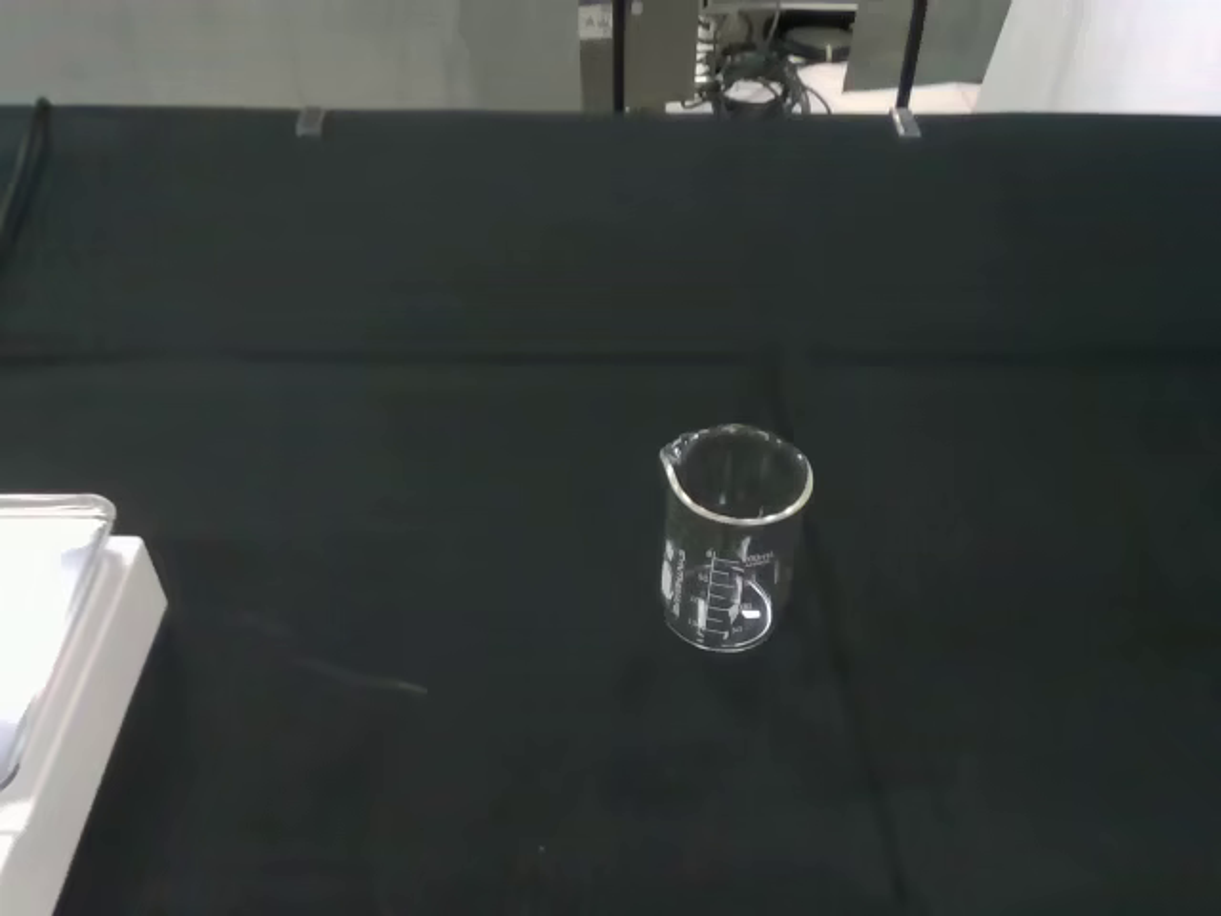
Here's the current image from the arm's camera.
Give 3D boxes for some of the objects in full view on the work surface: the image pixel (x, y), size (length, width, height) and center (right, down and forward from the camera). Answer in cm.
1. clear glass beaker: [737, 495]; [6.6, 6.5, 9.2]; [5.8, 4.3, 57.4] cm

